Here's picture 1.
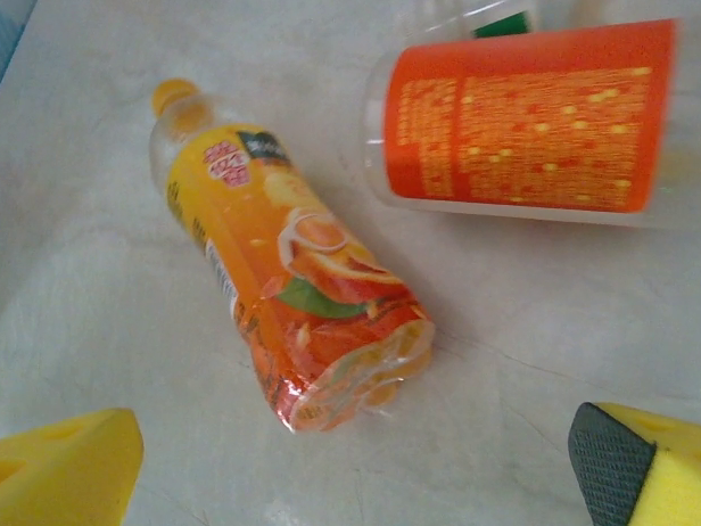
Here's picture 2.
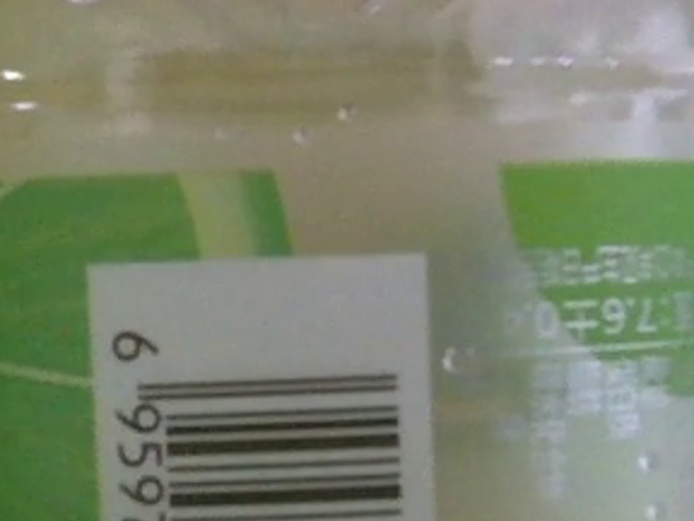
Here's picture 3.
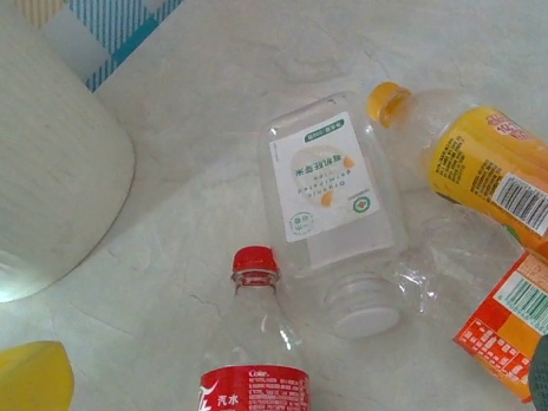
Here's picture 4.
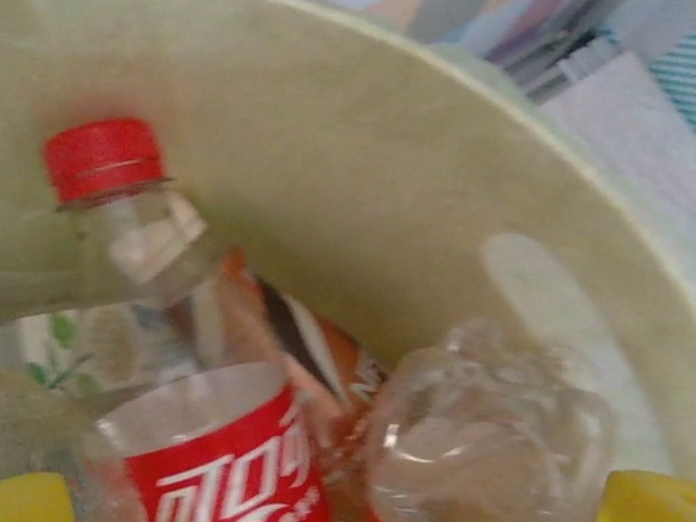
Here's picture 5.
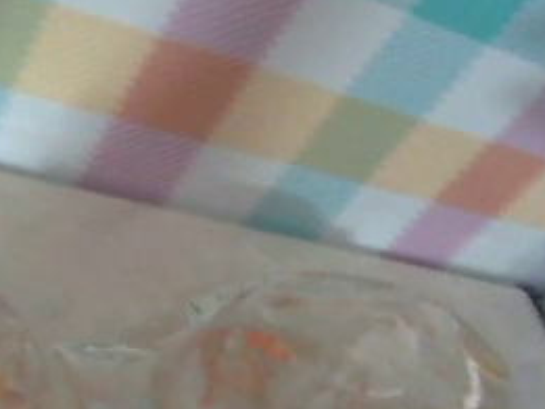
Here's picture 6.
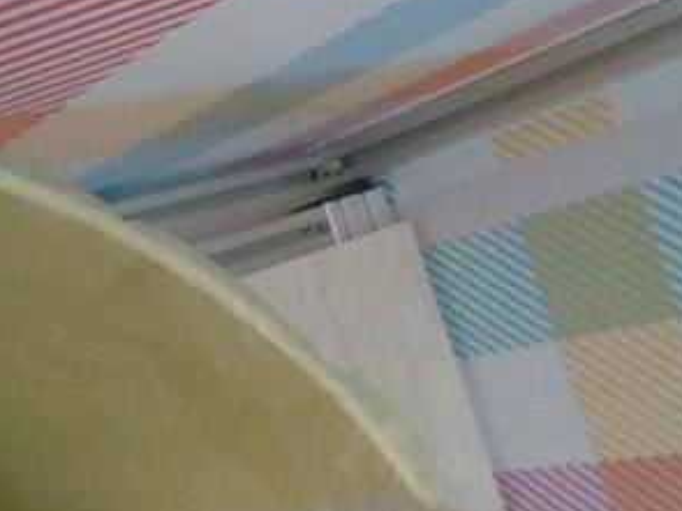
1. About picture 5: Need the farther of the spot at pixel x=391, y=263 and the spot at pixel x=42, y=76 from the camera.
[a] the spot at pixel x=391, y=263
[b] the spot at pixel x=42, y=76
a
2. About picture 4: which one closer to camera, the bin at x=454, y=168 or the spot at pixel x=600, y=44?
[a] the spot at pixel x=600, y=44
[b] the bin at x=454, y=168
b
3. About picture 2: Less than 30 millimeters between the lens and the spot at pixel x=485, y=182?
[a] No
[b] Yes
a
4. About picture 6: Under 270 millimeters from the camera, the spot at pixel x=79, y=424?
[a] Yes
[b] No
a
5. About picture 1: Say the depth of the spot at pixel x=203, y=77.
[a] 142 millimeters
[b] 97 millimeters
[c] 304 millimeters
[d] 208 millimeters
c
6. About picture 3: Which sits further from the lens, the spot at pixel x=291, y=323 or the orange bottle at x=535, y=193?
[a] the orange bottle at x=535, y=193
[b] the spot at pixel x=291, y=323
b
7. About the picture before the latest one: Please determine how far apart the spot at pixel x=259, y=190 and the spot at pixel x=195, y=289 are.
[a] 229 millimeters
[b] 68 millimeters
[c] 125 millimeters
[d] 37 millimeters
c
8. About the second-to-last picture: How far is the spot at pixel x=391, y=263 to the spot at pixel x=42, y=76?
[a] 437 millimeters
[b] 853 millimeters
a
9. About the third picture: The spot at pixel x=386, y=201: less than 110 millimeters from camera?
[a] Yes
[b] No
b
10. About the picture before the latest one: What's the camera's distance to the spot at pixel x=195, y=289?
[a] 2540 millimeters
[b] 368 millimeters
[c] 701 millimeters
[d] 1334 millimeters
c
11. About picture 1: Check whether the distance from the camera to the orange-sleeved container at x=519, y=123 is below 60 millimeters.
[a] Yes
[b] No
b
